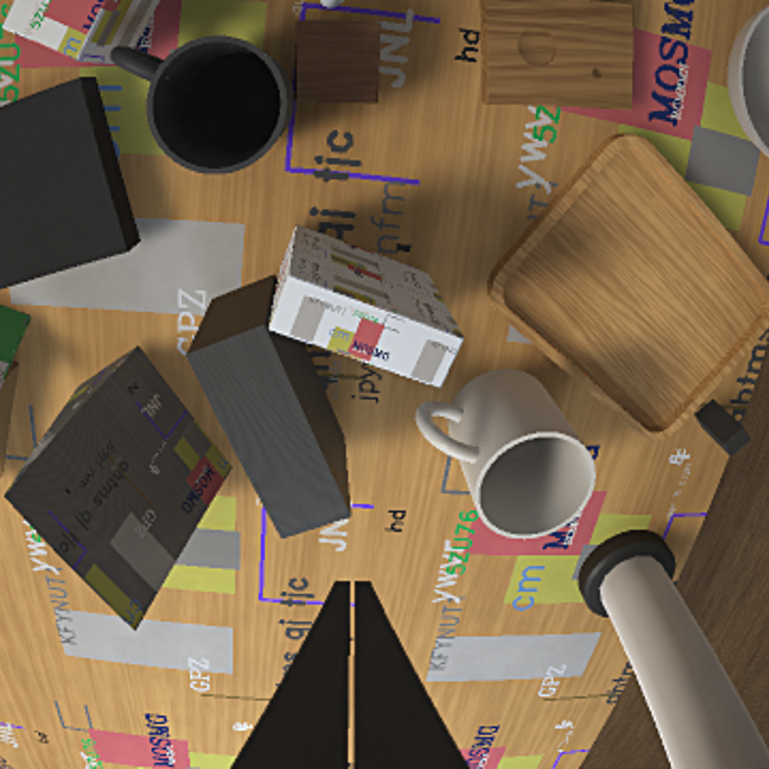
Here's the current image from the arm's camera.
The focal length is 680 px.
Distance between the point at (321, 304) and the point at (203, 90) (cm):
17.1 cm
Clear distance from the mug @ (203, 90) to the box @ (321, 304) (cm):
5.2 cm
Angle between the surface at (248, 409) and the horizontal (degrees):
0 degrees
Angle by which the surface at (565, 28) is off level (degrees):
1 degree
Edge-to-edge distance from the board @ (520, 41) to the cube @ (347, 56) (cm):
6.6 cm
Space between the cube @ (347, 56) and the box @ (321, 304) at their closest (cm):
7.9 cm
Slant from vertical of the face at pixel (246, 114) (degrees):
90 degrees
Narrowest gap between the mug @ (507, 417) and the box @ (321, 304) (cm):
5.0 cm
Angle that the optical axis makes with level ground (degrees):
65 degrees
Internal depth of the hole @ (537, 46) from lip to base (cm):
0.4 cm
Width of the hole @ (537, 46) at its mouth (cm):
2.5 cm
